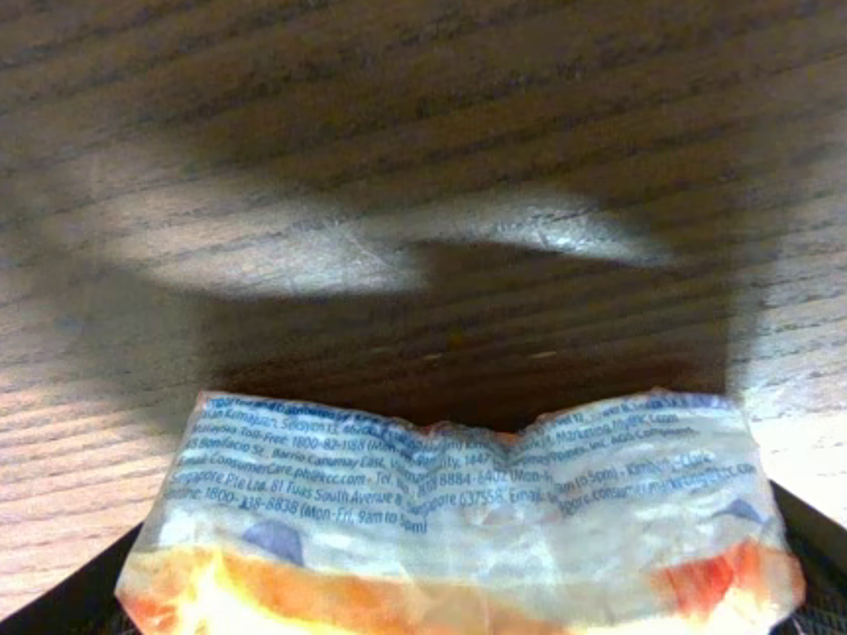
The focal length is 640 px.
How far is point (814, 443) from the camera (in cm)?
9.1
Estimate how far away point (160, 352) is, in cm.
7.7
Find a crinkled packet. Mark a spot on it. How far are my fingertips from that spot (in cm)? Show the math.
Where the fingertips would meet: at (454, 512), depth: about 9.5 cm
Crinkled packet: at (346, 523), depth: about 7.1 cm
Ahead = object depth - fingertip depth = 7.1 - 9.5 = -2.4 cm
Right of the fingertips: about -1.2 cm
Down from the fingertips: about -0.8 cm
Straight-line distance = sqrt(ahead^2 + right^2 + down^2) = sqrt((-2.4)^2 + (-1.2)^2 + (-0.8)^2) = 2.8 cm
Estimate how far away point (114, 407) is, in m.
0.08
